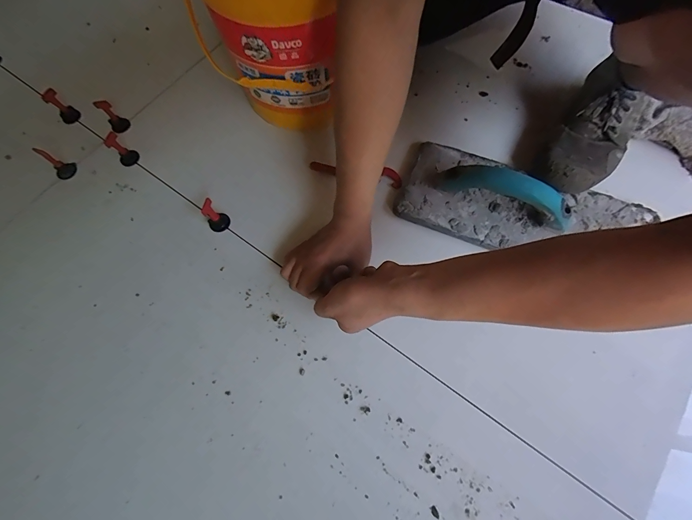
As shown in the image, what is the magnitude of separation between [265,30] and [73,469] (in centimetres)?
57.1

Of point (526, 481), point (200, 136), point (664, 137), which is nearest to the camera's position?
point (526, 481)

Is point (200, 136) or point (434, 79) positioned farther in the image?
point (200, 136)

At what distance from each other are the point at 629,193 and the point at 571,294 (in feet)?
1.518

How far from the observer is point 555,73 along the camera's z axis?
0.660m

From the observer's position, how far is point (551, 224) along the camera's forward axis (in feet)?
1.460

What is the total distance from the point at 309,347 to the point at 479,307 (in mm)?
235

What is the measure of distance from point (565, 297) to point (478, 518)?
282mm

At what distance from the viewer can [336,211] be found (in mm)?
415

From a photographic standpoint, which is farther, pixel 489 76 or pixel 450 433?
pixel 489 76

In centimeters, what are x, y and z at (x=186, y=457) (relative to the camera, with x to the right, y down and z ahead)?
(-19.0, 23.4, 38.7)

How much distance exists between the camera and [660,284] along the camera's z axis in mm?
204

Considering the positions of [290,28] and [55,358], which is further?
[55,358]

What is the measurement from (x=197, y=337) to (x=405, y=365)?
27.6 centimetres

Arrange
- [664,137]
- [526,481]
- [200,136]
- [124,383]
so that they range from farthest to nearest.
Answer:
[200,136], [664,137], [124,383], [526,481]

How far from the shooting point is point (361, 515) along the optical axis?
36.1cm

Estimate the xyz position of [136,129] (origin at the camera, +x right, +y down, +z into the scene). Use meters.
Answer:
(-0.380, -0.237, 0.591)

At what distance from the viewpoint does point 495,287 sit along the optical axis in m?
0.259

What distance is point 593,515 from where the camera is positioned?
0.351m

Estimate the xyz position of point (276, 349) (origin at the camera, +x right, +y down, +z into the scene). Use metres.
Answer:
(-0.091, 0.117, 0.426)

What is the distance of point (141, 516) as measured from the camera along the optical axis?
1.201ft

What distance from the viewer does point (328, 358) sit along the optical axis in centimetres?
41.9

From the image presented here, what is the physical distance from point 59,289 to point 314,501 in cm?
44.9
